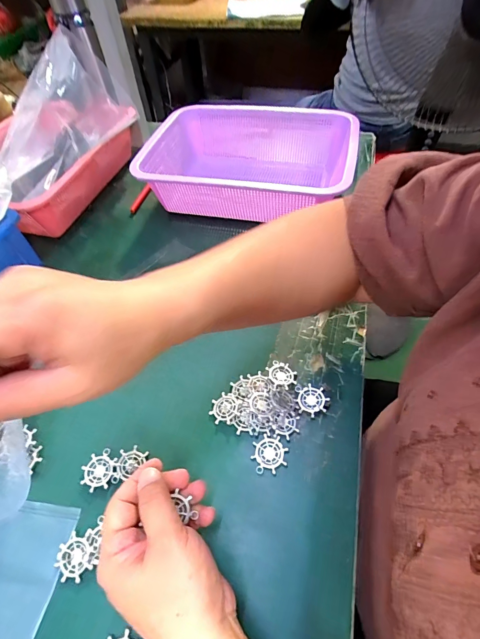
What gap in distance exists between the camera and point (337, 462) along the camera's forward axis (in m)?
0.290

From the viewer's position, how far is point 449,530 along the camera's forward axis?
0.184 m

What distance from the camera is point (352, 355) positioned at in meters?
0.353

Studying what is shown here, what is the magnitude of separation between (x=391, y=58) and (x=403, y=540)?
0.718 meters

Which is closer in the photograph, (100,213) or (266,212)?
(266,212)

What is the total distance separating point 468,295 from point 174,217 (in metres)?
0.416

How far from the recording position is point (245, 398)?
0.325 metres

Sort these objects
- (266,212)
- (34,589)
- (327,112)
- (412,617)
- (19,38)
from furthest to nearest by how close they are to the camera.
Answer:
(19,38) > (327,112) > (266,212) > (34,589) > (412,617)

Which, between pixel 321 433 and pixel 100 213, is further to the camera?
pixel 100 213

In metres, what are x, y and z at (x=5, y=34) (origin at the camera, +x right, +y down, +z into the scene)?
(-1.046, -1.274, 1.463)

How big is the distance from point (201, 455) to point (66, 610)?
0.143 metres

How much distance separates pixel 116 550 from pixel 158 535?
3.2cm

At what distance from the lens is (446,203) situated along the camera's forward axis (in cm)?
21.4

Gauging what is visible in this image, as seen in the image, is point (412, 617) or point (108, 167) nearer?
point (412, 617)

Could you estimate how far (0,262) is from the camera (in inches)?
15.79

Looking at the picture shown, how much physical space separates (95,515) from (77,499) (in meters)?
0.024

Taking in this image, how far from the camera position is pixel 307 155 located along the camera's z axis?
0.565 meters

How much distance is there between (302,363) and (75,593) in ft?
0.887

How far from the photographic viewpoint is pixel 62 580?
254 mm

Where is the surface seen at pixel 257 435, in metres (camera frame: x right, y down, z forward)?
(0.016, 0.109, 0.307)

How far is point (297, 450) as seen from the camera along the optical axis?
297 mm

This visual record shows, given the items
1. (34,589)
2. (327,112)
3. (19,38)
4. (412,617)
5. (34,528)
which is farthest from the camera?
(19,38)

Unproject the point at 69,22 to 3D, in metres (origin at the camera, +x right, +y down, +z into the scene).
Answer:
(-0.268, -0.466, 0.514)
